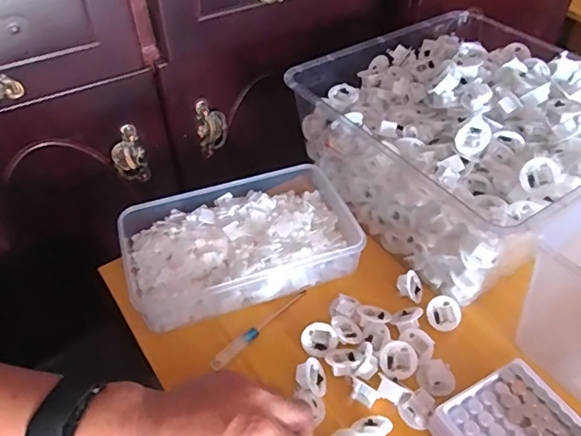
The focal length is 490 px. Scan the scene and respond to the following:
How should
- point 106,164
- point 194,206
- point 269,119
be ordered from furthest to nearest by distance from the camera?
1. point 269,119
2. point 106,164
3. point 194,206

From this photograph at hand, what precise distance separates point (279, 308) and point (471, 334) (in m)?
0.202

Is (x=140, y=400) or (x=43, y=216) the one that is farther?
(x=43, y=216)

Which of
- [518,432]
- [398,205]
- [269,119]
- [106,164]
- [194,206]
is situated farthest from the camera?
[269,119]

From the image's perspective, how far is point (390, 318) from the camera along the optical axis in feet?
1.544

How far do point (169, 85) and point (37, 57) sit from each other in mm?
149

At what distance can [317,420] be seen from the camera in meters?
0.414

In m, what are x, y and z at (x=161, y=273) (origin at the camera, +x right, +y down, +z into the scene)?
(-0.132, 0.057, 0.506)

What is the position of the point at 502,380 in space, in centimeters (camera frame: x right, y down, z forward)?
(17.4, 13.4, 40.6)

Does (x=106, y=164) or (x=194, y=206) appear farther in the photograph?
(x=106, y=164)

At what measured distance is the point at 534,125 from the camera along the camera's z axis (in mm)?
468

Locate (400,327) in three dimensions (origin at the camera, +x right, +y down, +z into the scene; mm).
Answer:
(103, 102, 462)

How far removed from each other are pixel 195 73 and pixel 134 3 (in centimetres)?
10.5

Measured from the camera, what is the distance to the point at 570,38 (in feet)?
3.308

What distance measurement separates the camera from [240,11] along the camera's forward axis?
56.8 centimetres

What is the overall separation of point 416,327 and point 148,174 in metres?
0.396

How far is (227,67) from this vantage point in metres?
0.617

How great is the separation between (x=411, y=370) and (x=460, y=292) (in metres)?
0.089

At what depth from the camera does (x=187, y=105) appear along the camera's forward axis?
62.9 centimetres

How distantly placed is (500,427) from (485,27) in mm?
491

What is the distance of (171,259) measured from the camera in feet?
1.702

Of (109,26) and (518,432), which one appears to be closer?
(518,432)

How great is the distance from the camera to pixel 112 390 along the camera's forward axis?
1.124 ft
